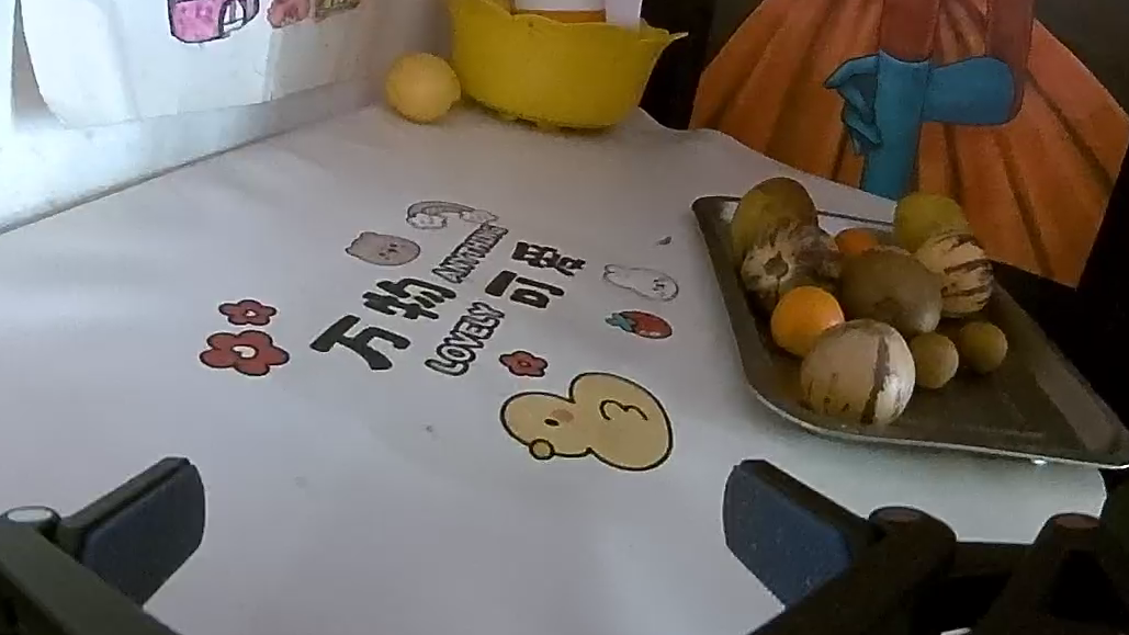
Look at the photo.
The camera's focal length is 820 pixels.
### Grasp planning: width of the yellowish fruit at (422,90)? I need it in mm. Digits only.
56

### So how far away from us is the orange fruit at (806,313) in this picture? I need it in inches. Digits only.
14

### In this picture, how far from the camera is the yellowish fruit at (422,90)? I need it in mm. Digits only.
623

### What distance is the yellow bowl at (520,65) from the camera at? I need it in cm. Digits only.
64

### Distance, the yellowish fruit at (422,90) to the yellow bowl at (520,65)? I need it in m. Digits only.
0.08

